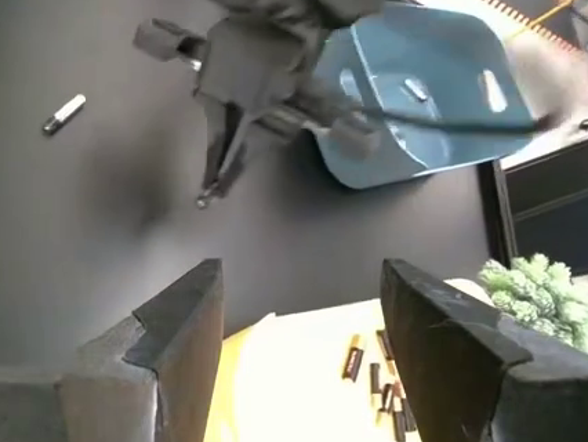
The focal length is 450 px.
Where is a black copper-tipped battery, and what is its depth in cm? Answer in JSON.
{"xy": [62, 116], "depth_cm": 38.9}
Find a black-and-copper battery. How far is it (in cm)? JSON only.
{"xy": [356, 346], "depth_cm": 45.1}
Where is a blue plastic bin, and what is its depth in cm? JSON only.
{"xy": [434, 47], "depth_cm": 62.6}
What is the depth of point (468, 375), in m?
0.067
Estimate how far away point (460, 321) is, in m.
0.071
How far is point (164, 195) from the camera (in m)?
0.412
